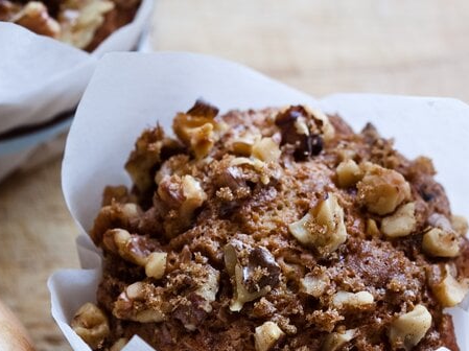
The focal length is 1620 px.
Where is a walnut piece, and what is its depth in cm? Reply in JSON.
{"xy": [250, 272], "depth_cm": 36.2}
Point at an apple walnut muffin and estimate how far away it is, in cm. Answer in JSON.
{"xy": [280, 264], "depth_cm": 36.6}
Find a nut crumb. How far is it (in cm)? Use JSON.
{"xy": [322, 227], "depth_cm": 36.6}
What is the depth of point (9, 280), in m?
0.438
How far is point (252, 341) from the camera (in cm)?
36.5
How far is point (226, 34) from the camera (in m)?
0.485
